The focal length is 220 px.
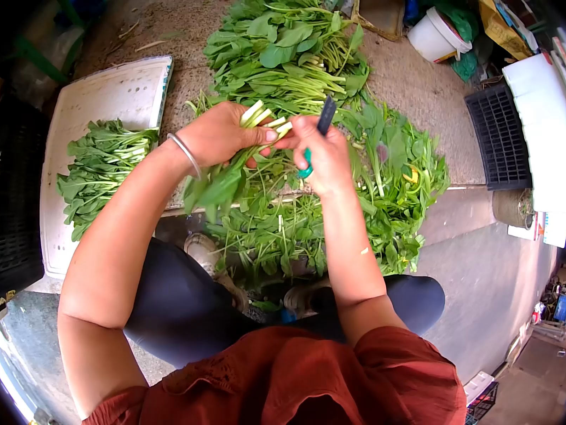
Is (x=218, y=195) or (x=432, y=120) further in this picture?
(x=432, y=120)

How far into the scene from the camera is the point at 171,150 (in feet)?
0.563

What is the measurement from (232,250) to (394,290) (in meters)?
0.422

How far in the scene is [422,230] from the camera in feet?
2.453

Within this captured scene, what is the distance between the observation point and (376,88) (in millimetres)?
543

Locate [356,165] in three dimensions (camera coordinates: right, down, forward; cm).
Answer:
(17.7, -11.6, 49.9)

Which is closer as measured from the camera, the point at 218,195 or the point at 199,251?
the point at 218,195

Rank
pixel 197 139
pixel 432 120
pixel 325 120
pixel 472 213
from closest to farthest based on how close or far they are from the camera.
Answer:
pixel 197 139
pixel 325 120
pixel 432 120
pixel 472 213

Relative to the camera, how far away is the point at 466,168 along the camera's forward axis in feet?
2.066

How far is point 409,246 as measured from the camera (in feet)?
2.025

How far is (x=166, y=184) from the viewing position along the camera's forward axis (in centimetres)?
18.0

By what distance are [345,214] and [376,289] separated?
132mm

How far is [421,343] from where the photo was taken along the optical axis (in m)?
0.177

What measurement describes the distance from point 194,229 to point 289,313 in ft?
1.385

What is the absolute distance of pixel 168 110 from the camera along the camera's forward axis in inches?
17.02

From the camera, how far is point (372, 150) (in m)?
0.509

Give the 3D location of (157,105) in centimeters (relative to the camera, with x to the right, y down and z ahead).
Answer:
(-28.8, -24.4, 39.2)

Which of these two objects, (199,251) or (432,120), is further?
(432,120)

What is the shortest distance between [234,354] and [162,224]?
1.507 feet

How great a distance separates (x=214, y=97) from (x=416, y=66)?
0.748 m

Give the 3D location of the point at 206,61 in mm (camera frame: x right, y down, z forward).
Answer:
(-207, -400, 446)

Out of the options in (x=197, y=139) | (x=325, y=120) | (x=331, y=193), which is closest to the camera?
(x=197, y=139)

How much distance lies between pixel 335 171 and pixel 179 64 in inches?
20.21
